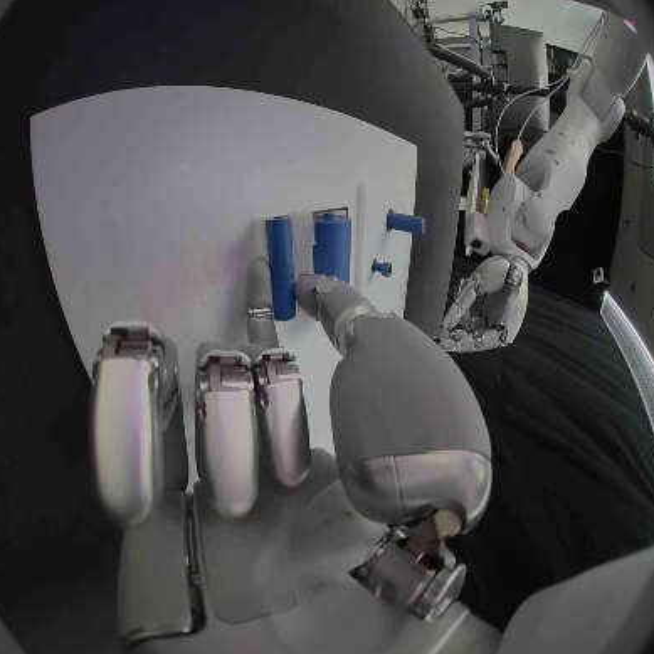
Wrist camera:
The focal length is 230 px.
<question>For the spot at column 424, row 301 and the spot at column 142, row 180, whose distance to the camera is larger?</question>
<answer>the spot at column 424, row 301</answer>
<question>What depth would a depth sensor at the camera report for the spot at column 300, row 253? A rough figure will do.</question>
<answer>about 164 mm</answer>
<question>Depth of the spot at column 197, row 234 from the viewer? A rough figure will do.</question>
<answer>about 105 mm</answer>
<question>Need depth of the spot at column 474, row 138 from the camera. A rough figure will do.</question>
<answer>about 990 mm</answer>
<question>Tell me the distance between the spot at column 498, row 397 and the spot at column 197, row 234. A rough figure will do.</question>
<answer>about 1158 mm</answer>
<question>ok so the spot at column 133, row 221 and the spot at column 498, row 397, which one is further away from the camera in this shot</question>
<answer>the spot at column 498, row 397</answer>
